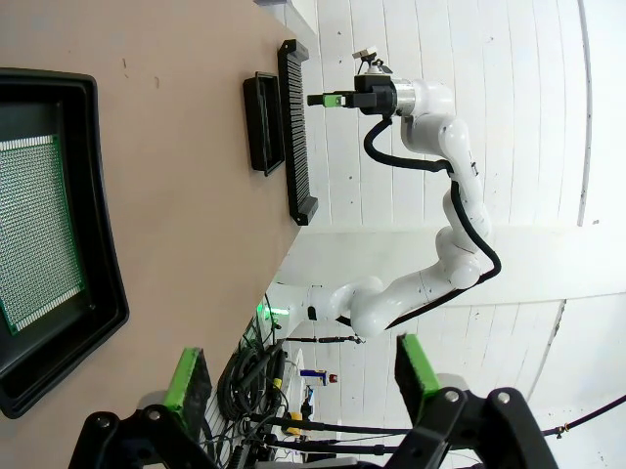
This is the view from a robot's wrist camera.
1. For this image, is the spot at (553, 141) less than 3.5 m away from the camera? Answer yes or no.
Yes.
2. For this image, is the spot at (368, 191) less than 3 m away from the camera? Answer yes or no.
Yes.
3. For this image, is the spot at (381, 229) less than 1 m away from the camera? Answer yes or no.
No.
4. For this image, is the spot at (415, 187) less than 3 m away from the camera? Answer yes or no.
Yes.
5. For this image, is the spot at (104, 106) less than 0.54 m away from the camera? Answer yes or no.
Yes.
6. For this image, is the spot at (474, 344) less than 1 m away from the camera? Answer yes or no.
No.
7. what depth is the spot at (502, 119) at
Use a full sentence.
From the viewpoint of this photo, the spot at (502, 119) is 1.8 m away.
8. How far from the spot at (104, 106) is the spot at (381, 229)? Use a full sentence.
distance from the spot at (381, 229) to the spot at (104, 106) is roughly 2.0 m
